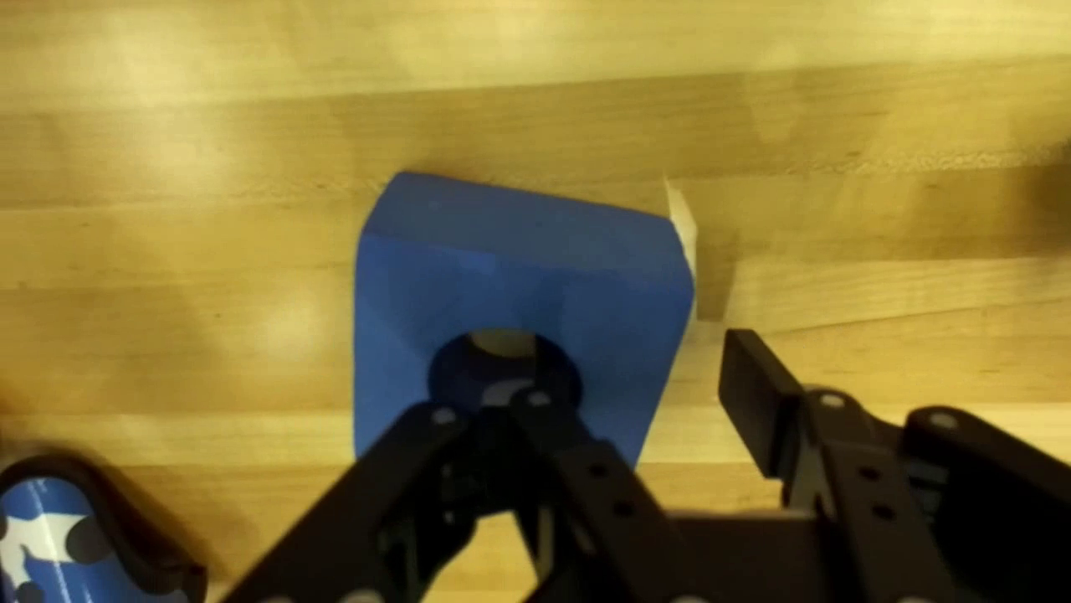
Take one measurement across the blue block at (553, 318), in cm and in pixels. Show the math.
Real size ≈ 7.5 cm
Edge pixels: (354, 314), (687, 321)
Apparent size = √((687 - 354)² + (321 - 314)²) = 333 px
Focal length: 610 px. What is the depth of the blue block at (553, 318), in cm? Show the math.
Depth = focal length × real size / apparent size = 610 × 7.5 / 333 = 13.7 cm
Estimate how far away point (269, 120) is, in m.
0.154
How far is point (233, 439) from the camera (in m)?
0.218
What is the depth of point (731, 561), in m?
0.085
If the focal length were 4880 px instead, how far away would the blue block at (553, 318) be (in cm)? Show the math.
Depth = focal length × real size / apparent size = 4880 × 7.5 / 333 = 109.9 cm
